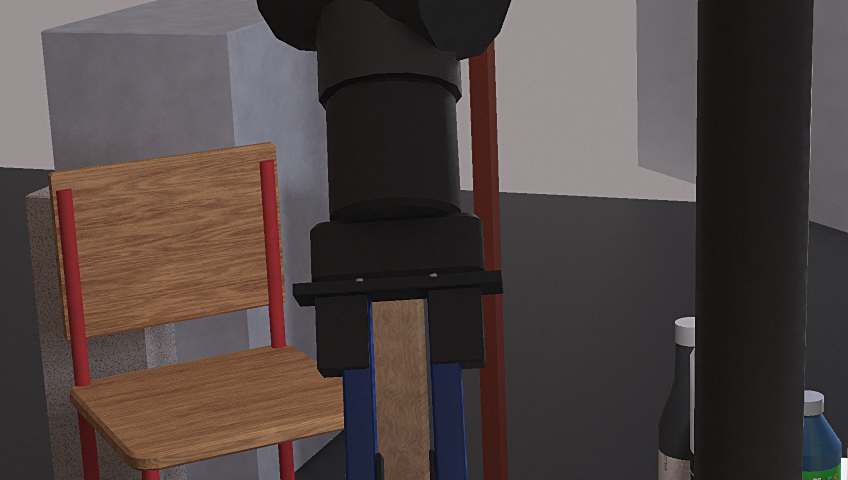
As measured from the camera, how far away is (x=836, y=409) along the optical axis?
13.469ft

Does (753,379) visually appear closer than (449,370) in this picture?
No

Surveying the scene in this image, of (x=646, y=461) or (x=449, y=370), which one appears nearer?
(x=449, y=370)

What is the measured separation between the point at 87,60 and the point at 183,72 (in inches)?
8.86

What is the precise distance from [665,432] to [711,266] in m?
0.487

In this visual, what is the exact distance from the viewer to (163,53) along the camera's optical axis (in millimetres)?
3517

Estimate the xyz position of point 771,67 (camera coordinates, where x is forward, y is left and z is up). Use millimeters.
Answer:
(1002, -201, 100)

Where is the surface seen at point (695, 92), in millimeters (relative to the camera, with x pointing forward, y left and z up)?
(6269, -982, 534)

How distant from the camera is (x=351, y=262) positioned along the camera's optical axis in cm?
79.5

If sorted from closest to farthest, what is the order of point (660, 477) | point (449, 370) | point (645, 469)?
1. point (449, 370)
2. point (660, 477)
3. point (645, 469)

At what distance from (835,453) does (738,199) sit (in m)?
0.584

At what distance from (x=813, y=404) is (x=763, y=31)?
618mm

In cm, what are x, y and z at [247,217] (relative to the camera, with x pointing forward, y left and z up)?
(319.3, 32.5, 4.1)

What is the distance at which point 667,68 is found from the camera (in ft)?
21.015

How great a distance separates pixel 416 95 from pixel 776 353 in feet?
1.164

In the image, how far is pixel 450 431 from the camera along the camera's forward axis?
77.6cm

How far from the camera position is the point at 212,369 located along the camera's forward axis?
3.165 metres

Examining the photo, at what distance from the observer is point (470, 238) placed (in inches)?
31.28

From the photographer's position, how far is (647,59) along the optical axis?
6.515m

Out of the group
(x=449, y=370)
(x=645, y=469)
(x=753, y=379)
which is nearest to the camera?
(x=449, y=370)

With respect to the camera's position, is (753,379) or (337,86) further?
(753,379)

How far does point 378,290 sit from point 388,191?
0.046 m

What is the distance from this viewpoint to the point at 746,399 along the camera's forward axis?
1.051m
